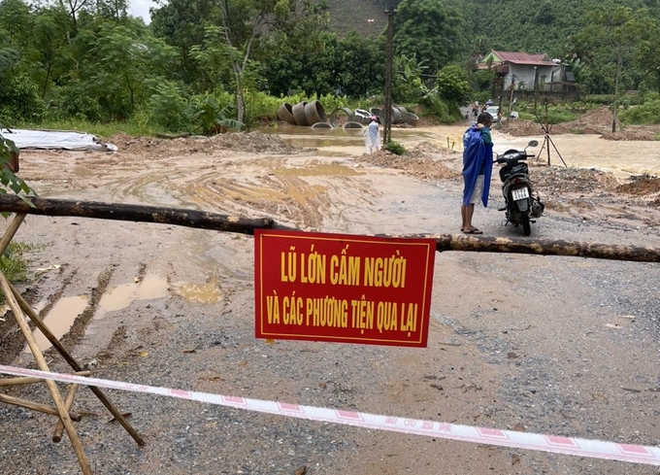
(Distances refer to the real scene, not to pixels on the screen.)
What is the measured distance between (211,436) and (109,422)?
598 mm

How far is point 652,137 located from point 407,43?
2744cm

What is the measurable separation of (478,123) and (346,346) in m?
3.97

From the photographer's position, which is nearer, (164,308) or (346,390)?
(346,390)

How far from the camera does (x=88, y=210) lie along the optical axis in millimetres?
2635

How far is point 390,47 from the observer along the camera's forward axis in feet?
51.5

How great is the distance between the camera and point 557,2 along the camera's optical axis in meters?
66.9

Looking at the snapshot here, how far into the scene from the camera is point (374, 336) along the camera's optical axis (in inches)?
98.5

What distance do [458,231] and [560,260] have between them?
167 centimetres

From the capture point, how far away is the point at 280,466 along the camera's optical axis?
278 centimetres

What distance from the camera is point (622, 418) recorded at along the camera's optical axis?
10.7 ft

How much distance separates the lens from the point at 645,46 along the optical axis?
104 feet

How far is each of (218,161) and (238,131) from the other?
285 inches

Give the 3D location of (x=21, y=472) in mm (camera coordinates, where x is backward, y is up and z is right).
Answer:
(-2646, -1126, -1478)

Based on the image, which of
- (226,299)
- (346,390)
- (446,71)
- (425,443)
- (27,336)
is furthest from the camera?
(446,71)

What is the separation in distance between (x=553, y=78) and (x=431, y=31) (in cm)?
1187

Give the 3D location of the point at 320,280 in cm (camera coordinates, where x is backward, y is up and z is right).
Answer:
(-242, -19, -4)

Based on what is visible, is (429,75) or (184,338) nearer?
(184,338)

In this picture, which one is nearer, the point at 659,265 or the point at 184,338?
the point at 184,338

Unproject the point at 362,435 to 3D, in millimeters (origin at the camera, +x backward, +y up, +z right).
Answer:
(-3055, -1096, 180)

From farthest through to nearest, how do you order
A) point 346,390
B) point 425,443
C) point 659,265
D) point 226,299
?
point 659,265
point 226,299
point 346,390
point 425,443

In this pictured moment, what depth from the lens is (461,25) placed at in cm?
5903

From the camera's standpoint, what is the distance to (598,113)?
36719 millimetres
